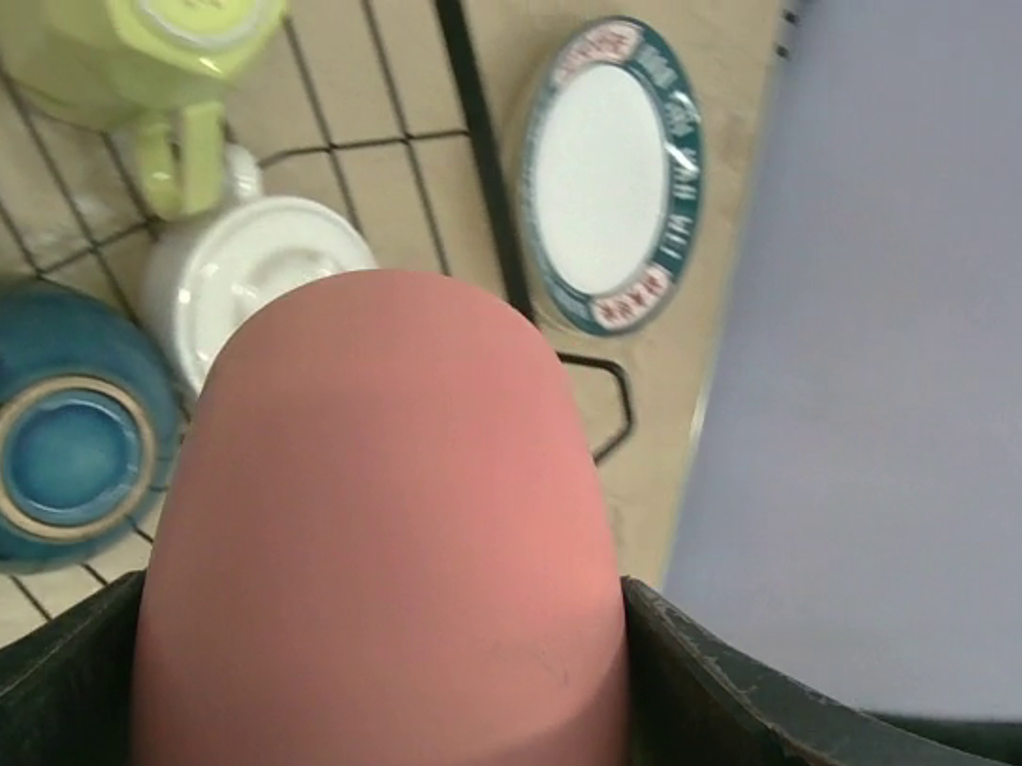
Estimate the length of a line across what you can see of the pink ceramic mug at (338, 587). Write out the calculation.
Physical size ≈ 6.6 cm
Opposite edges: (145, 587), (618, 587)
Apparent size = 618 - 145 = 473 px
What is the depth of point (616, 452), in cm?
68.0
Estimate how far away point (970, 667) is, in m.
0.637
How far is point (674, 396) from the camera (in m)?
0.718
